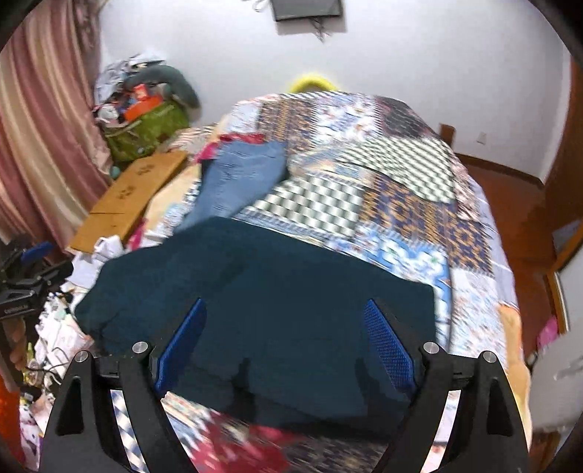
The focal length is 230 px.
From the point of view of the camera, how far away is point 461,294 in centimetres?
25.9

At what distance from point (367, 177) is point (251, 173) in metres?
0.259

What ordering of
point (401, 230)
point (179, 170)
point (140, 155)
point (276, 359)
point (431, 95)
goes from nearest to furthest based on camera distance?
point (276, 359) → point (401, 230) → point (179, 170) → point (431, 95) → point (140, 155)

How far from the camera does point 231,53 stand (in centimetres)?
111.1

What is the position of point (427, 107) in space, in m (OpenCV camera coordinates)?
(0.892, -0.848, 1.129)

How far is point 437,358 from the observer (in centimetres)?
6.1

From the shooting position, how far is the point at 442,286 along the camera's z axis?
280mm

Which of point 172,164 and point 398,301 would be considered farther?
point 172,164

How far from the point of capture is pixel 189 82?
1.307 metres

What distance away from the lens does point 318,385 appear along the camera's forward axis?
0.162m

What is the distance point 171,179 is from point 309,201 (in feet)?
1.914

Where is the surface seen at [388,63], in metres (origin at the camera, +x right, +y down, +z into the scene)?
(0.589, -1.043, 0.991)

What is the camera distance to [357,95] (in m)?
0.637

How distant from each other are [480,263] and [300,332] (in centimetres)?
33.8

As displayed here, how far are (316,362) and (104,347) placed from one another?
0.259 m

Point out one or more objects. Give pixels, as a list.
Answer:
- pink curtain (39, 119)

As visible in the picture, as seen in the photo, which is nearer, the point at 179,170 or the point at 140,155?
the point at 179,170

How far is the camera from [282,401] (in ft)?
0.494
